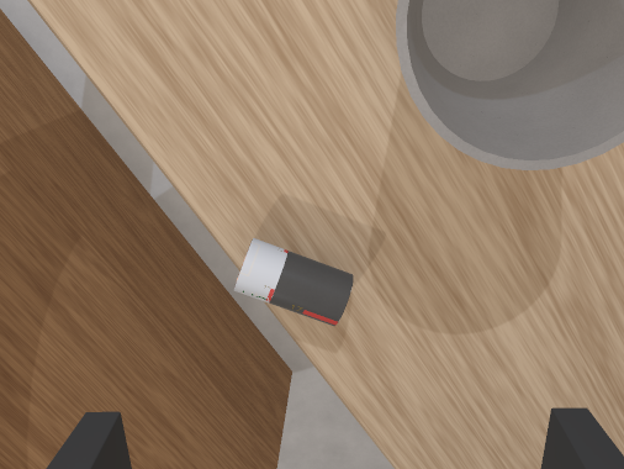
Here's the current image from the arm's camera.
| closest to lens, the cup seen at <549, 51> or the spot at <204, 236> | the cup seen at <549, 51> |
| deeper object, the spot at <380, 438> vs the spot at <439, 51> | the spot at <380, 438> |
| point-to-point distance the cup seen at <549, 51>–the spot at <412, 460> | 8.8 inches |
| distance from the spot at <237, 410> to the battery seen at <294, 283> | 27.3 inches |
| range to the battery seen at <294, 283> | 9.8 inches |
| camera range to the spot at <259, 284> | 9.8 inches |
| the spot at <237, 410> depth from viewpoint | 34.8 inches |
